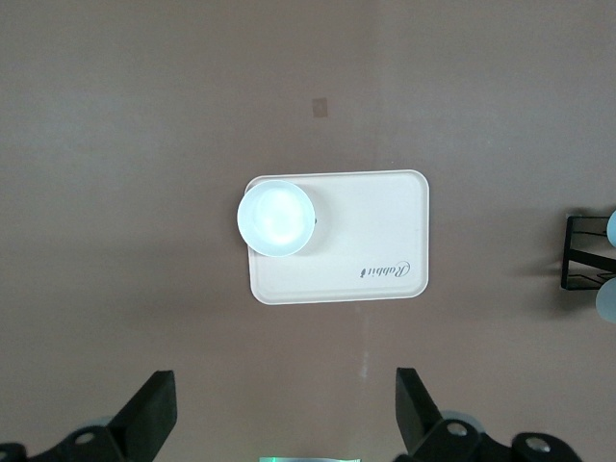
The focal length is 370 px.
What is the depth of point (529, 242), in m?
0.65
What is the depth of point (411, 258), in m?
0.64
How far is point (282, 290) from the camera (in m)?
0.65
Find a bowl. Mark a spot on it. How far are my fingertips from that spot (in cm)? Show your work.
Where the fingertips would meet: at (287, 376), depth ≈ 16.4 cm
Bowl: at (276, 218), depth ≈ 60.9 cm
Forward = object depth - fingertip depth = 60.9 - 16.4 = 44.5 cm
Right of the fingertips ≈ -4.6 cm
Down from the fingertips ≈ -8.9 cm
Total distance = √(forward² + right² + down²) = √(44.5² + (-4.6)² + (-8.9)²) = 45.6 cm
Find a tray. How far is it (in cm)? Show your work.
Pixel: (375, 231)
Opposite edges: (336, 173), (341, 300)
Size in pixels = √((341 - 336)² + (300 - 173)²) = 127 px
Physical size ≈ 21.9 cm
Depth = focal length · physical size / size in pixels = 370 · 21.9 / 127 = 63.8 cm
